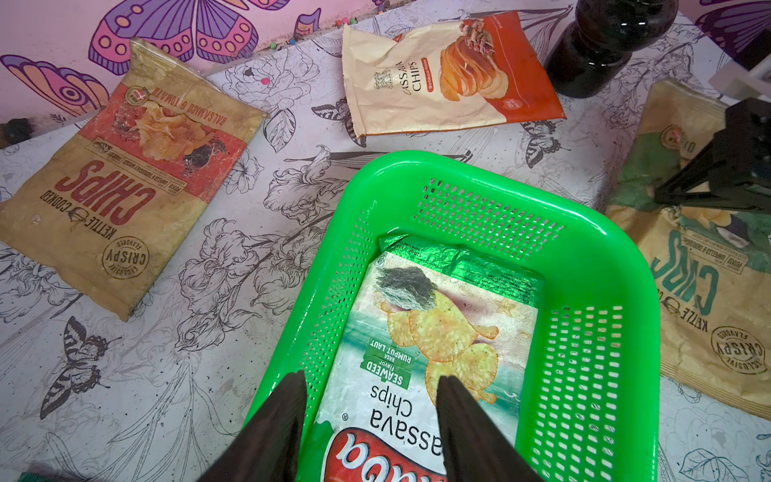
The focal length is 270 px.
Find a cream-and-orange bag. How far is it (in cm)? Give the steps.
Pixel: (453, 76)
Edge pixels: (344, 82), (541, 66)
Size in the image = sqrt((541 - 344)**2 + (82 - 66)**2) = 198 px
Actual size ~ 27.7 cm
Distance from the camera = focal length * actual size / size in the image = 270 * 27.7 / 198 = 37.8 cm
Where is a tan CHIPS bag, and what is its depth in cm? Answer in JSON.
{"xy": [103, 215], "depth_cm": 31.5}
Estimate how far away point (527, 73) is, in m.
0.374
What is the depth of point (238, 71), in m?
0.404
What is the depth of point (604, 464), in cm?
19.7
